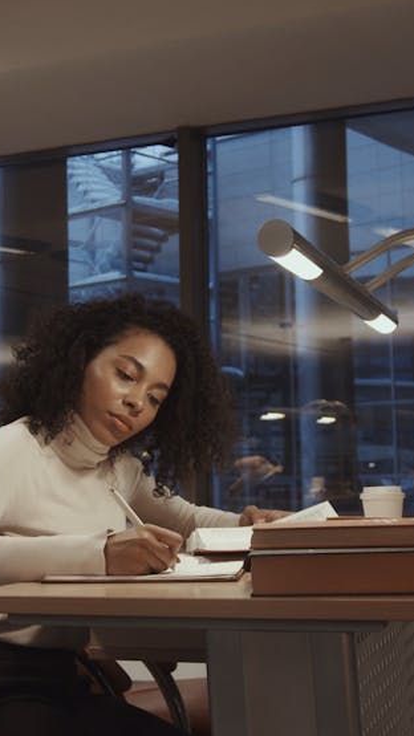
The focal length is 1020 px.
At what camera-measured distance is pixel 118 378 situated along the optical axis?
191 centimetres

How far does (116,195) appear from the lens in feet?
13.1

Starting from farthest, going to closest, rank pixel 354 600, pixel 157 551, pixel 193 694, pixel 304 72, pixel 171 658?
pixel 304 72 → pixel 193 694 → pixel 171 658 → pixel 157 551 → pixel 354 600

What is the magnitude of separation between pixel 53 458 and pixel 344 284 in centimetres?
63

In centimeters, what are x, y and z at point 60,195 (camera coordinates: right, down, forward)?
(-59, -69, 408)

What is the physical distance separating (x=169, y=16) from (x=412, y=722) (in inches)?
90.3

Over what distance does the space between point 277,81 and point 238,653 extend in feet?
8.85

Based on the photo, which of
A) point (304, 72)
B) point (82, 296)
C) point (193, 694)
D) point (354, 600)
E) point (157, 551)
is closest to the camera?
point (354, 600)

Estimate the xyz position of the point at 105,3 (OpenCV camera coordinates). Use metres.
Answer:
(-0.33, -1.19, 3.32)

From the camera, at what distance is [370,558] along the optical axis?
3.55 ft

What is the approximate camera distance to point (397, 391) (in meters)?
3.53

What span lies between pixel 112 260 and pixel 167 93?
71 centimetres

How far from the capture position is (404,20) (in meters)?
3.05

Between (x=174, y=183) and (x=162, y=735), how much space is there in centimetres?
276

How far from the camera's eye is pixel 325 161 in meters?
3.71

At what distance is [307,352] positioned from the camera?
12.0 ft

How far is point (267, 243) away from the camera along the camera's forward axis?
1710mm

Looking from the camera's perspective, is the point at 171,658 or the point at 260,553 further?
the point at 171,658

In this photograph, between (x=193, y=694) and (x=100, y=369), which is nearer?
(x=100, y=369)

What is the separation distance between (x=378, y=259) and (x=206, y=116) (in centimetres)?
83

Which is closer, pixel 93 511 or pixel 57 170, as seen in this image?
pixel 93 511

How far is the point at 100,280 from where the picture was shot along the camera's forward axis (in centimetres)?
397

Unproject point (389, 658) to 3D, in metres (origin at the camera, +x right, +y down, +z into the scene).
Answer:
(0.28, 0.45, 1.60)
